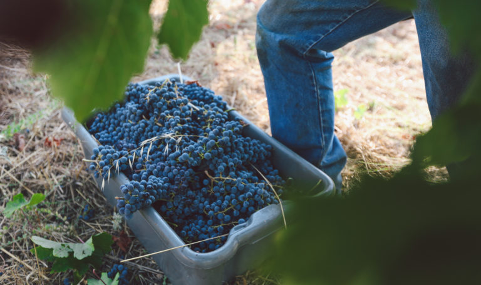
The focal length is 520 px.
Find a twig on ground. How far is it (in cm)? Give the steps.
Pixel: (175, 247)
Edges: (120, 261), (228, 234)
Apparent size = √((228 − 120)² + (261 − 234)²) = 111 px
True size ≈ 24.3 cm
Distance = focal length × true size / apparent size = 520 × 24.3 / 111 = 113.8 cm
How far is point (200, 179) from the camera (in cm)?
133.4
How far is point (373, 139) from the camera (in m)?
1.82
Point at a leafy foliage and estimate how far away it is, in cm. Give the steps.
Pixel: (73, 252)
Edges: (32, 252), (109, 250)
Apparent size = √((109 − 32)² + (252 − 250)²) = 77 px
True size ≈ 19.0 cm
Distance = focal length × true size / apparent size = 520 × 19.0 / 77 = 128.3 cm
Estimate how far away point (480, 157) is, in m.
0.51
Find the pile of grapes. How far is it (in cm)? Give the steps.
Pixel: (183, 160)
Edges: (101, 113), (262, 207)
Apparent size = √((262 − 101)² + (207 − 113)²) = 186 px
True size ≈ 47.7 cm
Distance = focal length × true size / apparent size = 520 × 47.7 / 186 = 133.4 cm
